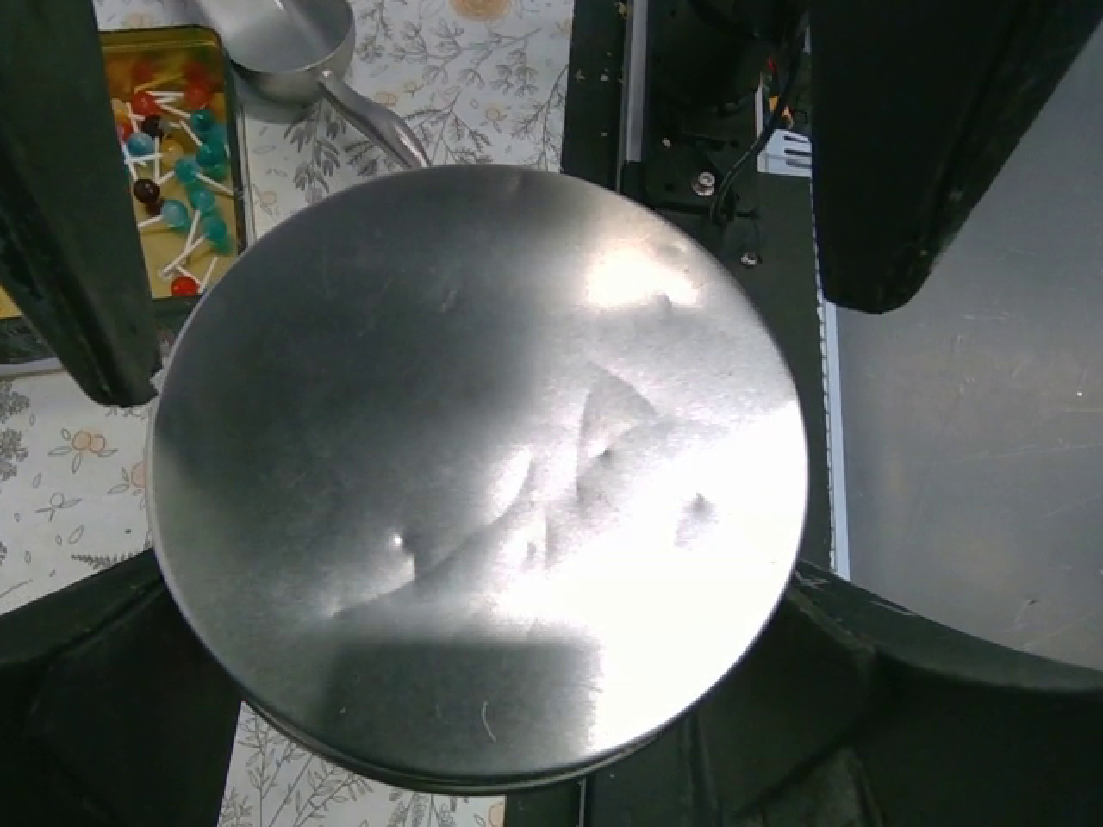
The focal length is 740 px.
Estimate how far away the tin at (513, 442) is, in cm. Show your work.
True span ≈ 8.0 cm
Edge pixels: (231, 675), (723, 270)
Span in pixels = sqrt((723 - 231)^2 + (675 - 270)^2) = 637 px
Depth = focal length * true span / span in pixels = 740 * 8.0 / 637 = 9.3 cm
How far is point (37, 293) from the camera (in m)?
0.069
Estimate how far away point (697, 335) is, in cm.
9.7
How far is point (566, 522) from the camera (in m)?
0.087
